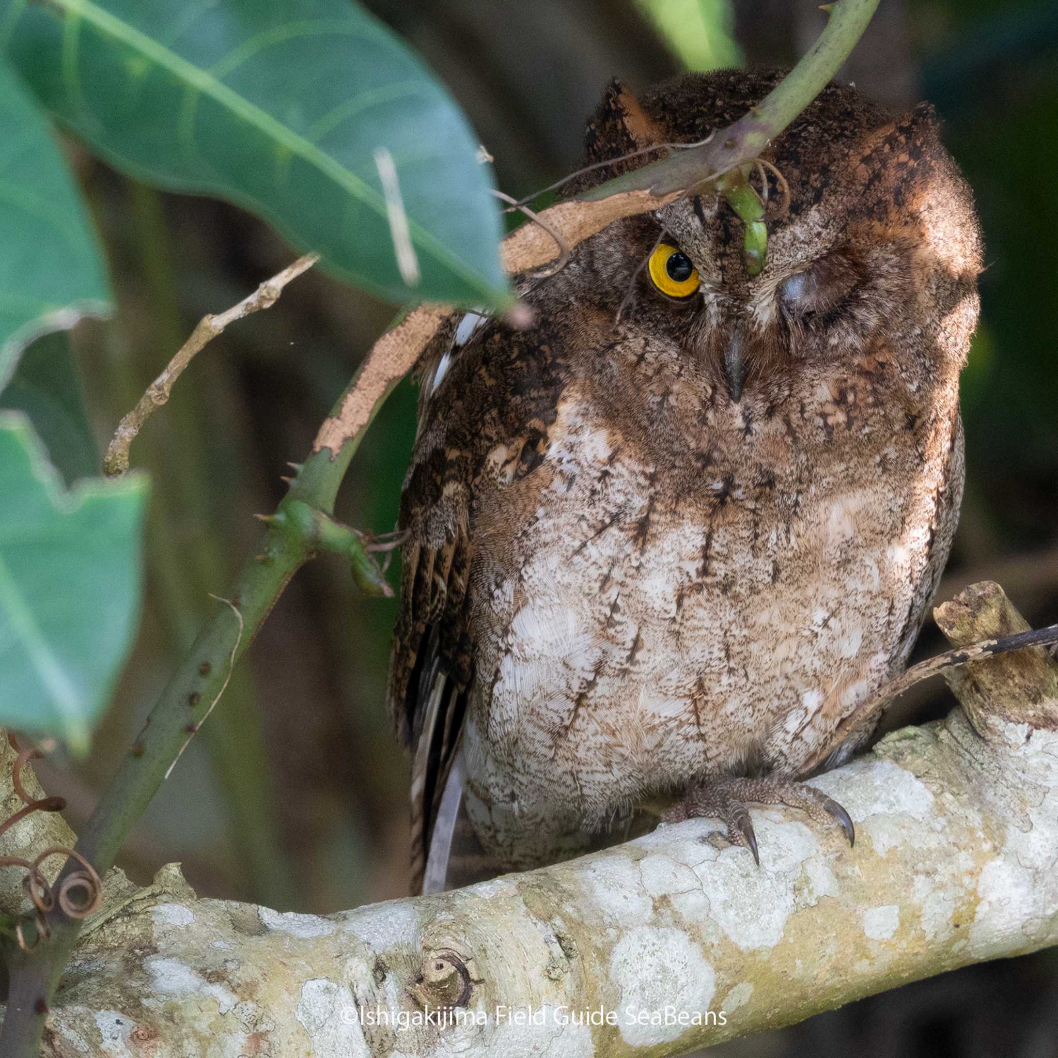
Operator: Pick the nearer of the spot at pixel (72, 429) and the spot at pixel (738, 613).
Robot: spot at pixel (72, 429)
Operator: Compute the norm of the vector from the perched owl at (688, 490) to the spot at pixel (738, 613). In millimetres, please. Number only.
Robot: 31
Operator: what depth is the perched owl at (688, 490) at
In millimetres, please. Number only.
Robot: 354
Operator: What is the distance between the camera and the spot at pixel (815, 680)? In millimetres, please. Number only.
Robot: 386
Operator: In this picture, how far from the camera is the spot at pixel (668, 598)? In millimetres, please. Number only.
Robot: 362
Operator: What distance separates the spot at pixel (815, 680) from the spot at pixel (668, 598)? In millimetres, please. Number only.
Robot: 46
